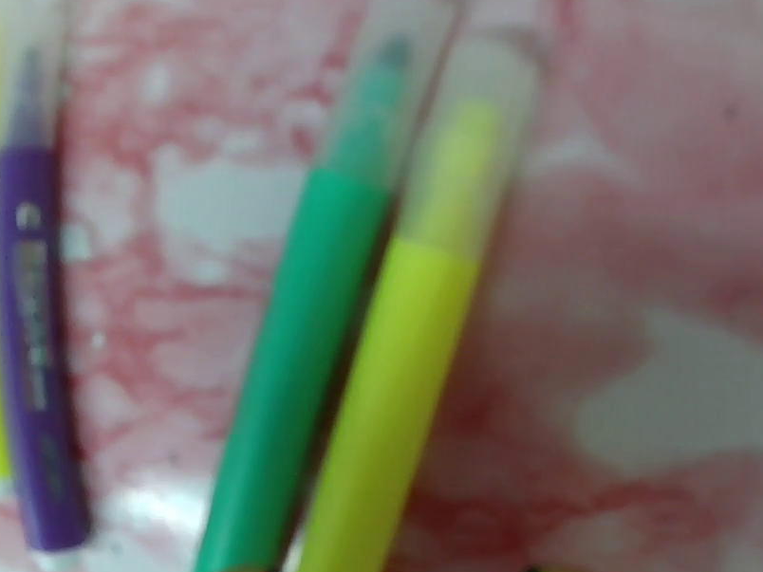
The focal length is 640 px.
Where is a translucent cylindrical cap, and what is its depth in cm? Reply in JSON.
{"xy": [468, 150], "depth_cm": 10.8}
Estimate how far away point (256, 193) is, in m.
0.119
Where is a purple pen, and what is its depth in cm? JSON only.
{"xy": [50, 494], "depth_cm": 11.8}
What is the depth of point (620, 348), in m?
0.105
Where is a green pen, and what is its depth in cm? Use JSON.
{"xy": [333, 237], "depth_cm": 10.4}
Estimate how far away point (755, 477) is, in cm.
10.0
